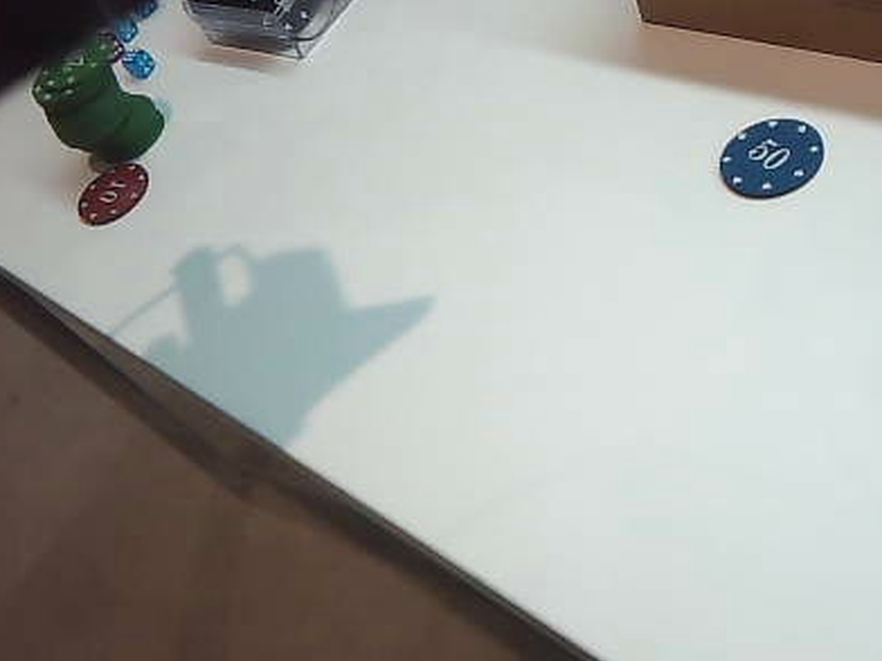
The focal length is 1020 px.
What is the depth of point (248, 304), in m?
0.436
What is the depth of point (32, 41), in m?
0.242
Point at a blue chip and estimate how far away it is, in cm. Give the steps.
Location: (775, 156)
Edge pixels: (721, 158), (822, 158)
Size in the image = 822 - 721 = 101 px
True size ≈ 3.8 cm
Depth = focal length · true size / size in the image = 1020 · 3.8 / 101 = 38.4 cm
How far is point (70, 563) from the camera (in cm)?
124.7
